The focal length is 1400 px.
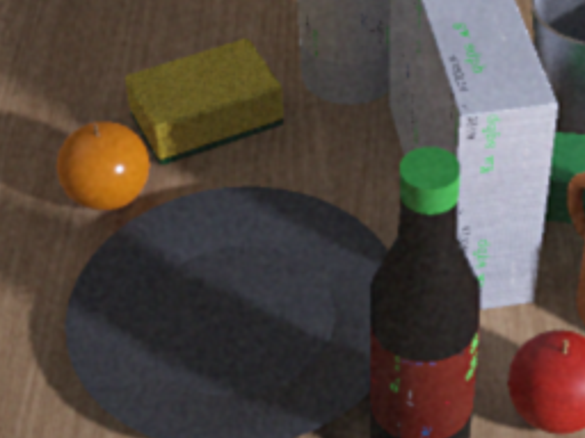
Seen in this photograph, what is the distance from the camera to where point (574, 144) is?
963 millimetres

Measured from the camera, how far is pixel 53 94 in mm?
1082

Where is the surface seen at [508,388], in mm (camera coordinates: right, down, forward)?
(130, 103, 844)

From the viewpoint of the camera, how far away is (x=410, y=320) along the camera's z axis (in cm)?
73.0

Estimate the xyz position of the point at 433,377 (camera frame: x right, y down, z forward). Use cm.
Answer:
(7.6, 8.6, 75.8)

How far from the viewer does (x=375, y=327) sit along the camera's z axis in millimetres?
755

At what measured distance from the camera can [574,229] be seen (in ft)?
3.16

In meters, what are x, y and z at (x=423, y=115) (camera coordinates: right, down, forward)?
(0.085, -0.068, 0.911)

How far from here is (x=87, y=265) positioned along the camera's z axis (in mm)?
941

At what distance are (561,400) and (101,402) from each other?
0.903 ft

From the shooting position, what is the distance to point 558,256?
94.7 cm

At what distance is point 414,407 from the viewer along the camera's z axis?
2.555 feet

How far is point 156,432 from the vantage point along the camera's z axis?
848 millimetres
